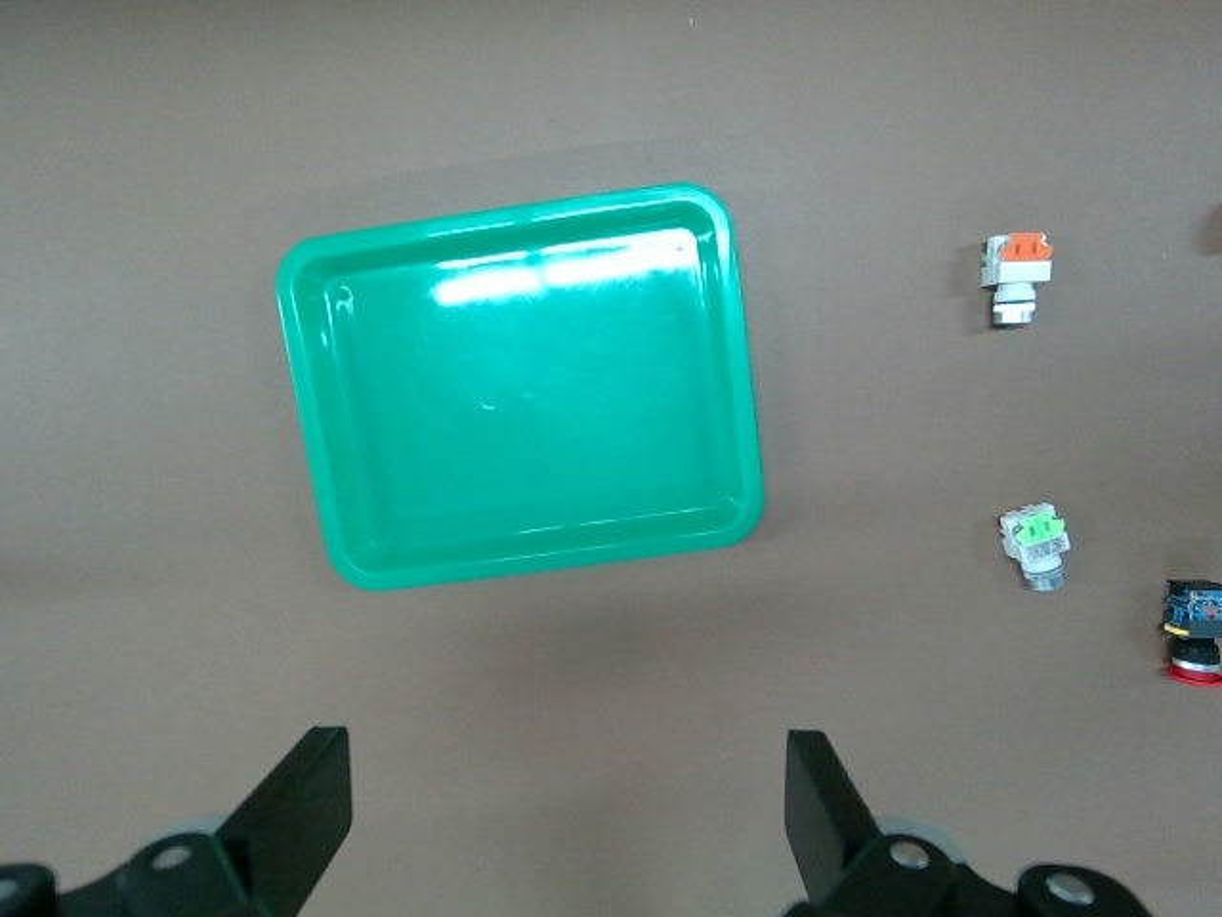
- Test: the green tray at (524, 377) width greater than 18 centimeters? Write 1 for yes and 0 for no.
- 1
